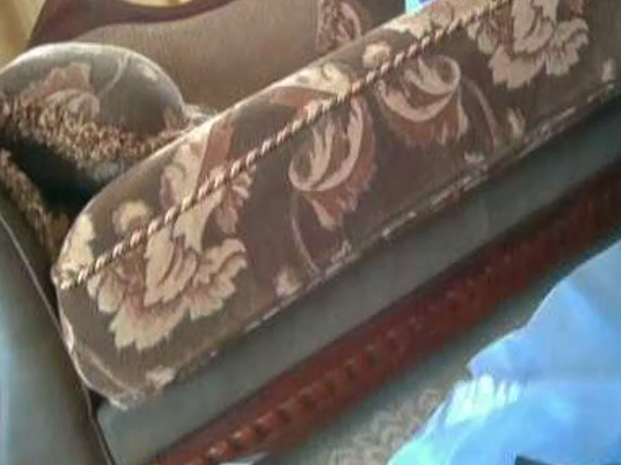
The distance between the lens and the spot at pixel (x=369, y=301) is 34 in.
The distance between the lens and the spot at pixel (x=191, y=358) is 29 in.
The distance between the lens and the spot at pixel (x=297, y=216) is 29 in.
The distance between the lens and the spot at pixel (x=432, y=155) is 31 in.
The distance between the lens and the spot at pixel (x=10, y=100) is 32 in.
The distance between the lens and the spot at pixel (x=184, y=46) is 62 in.
